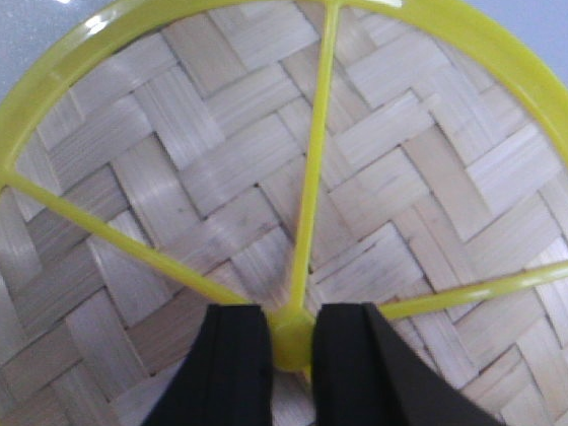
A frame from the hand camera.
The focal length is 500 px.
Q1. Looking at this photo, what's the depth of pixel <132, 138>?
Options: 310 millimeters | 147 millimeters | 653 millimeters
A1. 147 millimeters

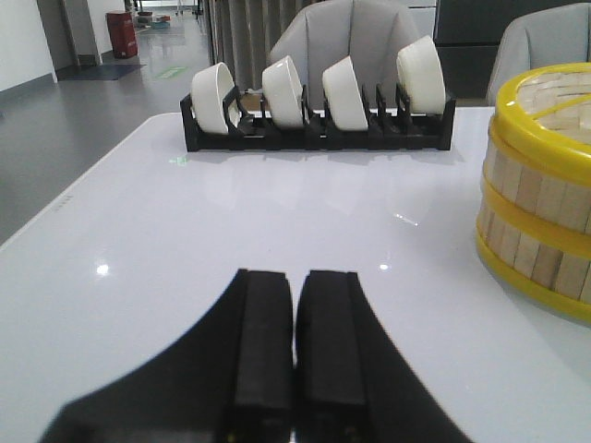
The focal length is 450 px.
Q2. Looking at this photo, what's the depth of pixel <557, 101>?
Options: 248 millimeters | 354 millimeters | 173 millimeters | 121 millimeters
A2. 354 millimeters

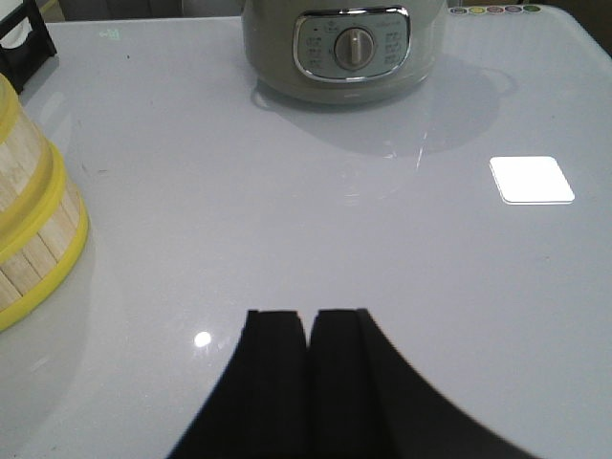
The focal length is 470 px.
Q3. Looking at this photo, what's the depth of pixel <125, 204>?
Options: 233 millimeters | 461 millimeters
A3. 461 millimeters

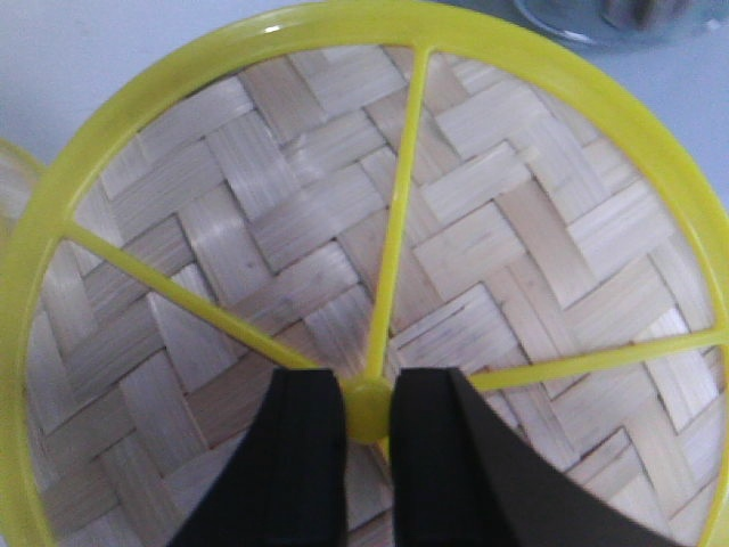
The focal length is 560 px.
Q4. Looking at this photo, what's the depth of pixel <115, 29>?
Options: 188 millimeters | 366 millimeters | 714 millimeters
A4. 366 millimeters

